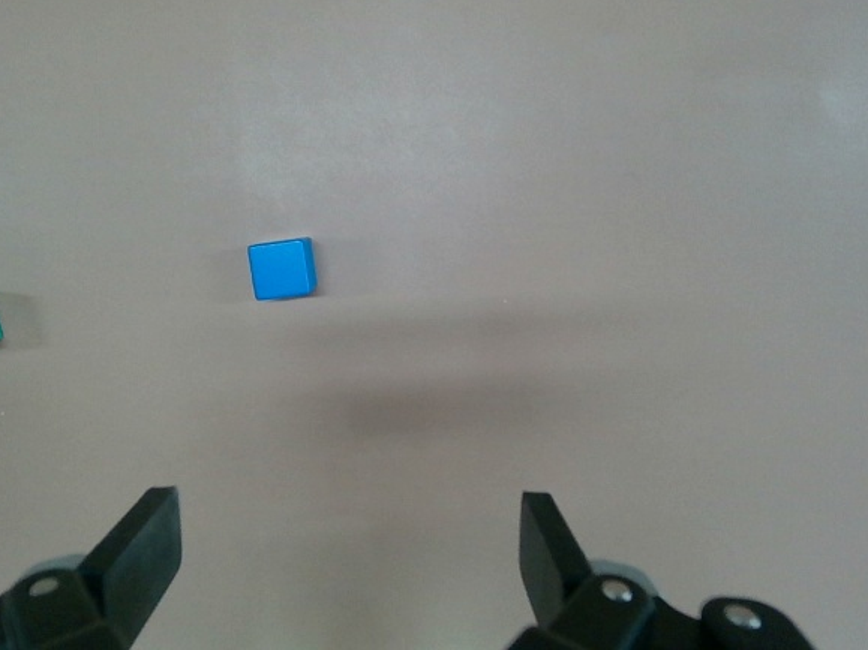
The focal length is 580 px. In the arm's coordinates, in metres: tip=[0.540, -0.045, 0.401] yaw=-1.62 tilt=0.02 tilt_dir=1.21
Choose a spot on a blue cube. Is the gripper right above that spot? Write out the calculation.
Blue cube: pixel (281, 268)
Spot straight below the gripper: (386, 308)
Offset right in the picture ~ -0.092 m
Offset up in the picture ~ 0.043 m
Picture right, in the arm's axes = (cos(yaw), sin(yaw)) = (cos(-1.62), sin(-1.62)) = (-0.049, -0.999)
Picture up, in the arm's axes = (-sin(yaw), cos(yaw)) = (0.999, -0.049)
Move = offset right * picture right + offset up * picture up = -0.092 * (-0.049, -0.999) + 0.043 * (0.999, -0.049) = (0.047, 0.090) m
Target = tip + move = (0.540, -0.045) + (0.047, 0.090) = (0.587, 0.045) m
Length of the move = sqrt(0.047**2 + 0.090**2) = 0.102 m
Lined up (within 0.02 m)? 0.102 >= 0.02, so no
